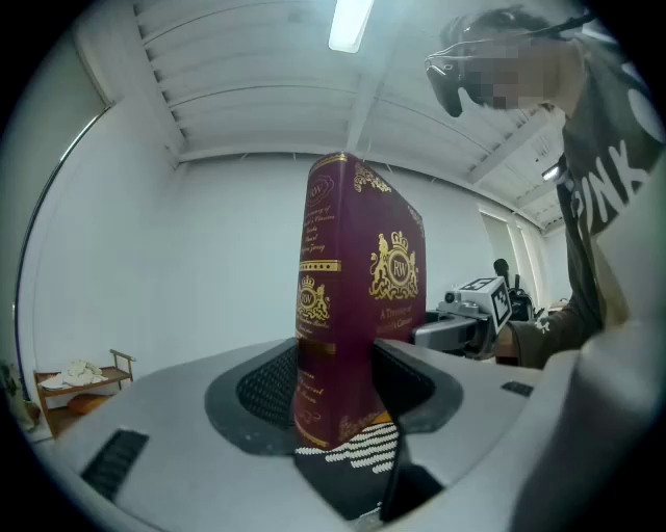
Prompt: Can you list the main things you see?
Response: I see a maroon book with gold decoration, my gripper's jaws, a person in a dark top with white lettering, another gripper-like device, and a small wooden piece of furniture with cloth on it.

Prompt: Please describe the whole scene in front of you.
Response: A maroon, gold-decorated book stands upright between the dark jaws of my gripper in a white-walled room with a beamed ceiling. On the right, a person whose face is pixelated stands near another gripper-like device with a black and white marker. A low wooden piece of furniture with pale cloth on it is at the far left.

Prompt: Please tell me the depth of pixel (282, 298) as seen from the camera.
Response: Roughly 124 centimeters

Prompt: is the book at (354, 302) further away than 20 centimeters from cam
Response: Nope

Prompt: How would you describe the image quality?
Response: Bright, slightly soft, with strong fisheye distortion

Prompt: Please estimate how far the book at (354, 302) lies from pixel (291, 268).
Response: Roughly 128 centimeters

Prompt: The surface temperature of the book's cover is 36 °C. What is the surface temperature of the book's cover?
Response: 36 °C

